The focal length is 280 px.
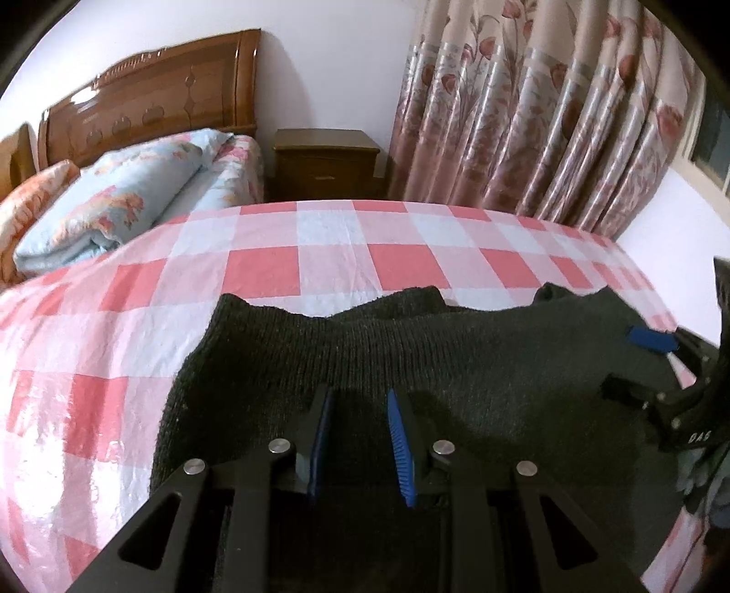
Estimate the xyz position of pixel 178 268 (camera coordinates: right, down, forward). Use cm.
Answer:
(-14.4, -3.8, 18.6)

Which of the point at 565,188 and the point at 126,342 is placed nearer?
the point at 126,342

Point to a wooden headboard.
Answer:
[151, 91]

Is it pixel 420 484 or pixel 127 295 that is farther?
pixel 127 295

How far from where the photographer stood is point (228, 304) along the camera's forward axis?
0.130 metres

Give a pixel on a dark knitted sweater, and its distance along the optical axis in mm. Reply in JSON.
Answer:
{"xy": [456, 356], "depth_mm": 142}

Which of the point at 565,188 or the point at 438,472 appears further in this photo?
the point at 565,188

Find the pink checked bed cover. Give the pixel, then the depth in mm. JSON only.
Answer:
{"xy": [320, 265], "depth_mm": 205}

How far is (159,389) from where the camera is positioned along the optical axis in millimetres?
127

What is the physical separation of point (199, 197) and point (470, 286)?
0.753m

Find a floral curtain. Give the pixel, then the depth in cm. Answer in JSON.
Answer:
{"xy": [548, 114], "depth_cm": 43.9}

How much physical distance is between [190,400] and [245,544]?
0.235 ft

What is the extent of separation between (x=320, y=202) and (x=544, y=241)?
28.1 centimetres

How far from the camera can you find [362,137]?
47.83 inches

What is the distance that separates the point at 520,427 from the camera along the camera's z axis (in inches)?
4.58

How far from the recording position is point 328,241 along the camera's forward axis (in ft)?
0.734

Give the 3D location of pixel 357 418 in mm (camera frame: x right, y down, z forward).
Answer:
(-1, 44, 115)

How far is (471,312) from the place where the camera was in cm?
17.2

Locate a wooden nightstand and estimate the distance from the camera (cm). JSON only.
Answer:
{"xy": [326, 160], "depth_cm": 109.3}

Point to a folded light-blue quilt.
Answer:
[114,205]

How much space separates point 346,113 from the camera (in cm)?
121.2

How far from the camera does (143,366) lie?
5.21 inches

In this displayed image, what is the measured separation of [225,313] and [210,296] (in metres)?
0.063
